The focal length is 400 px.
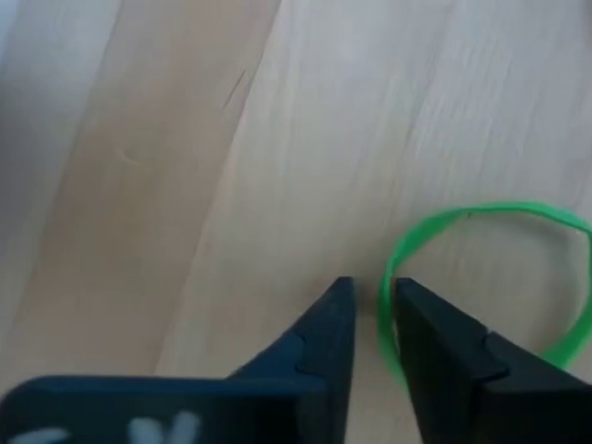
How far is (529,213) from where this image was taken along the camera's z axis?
9.4cm

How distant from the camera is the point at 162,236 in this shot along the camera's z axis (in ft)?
0.362

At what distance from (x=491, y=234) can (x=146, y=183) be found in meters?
0.091

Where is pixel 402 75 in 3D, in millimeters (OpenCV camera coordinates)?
(27, -37, 100)

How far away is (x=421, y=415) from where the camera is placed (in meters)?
0.081

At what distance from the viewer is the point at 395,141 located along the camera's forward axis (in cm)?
10.0

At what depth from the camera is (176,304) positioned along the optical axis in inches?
4.30

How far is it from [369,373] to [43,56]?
125 mm

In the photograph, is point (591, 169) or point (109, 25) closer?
point (591, 169)

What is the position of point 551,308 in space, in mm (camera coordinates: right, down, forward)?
(62, 21, 92)

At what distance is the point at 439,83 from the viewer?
3.87 inches

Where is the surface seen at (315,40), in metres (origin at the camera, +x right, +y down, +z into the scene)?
(0.005, -0.047, 0.104)

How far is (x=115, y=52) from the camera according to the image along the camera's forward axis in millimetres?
114

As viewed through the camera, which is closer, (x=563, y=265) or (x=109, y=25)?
(x=563, y=265)

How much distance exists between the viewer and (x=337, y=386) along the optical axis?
63 millimetres

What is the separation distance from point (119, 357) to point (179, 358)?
1.7cm

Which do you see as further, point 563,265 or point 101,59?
point 101,59

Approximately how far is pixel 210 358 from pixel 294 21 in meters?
0.092

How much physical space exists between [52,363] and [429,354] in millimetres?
103

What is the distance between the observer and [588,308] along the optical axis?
9.1 centimetres
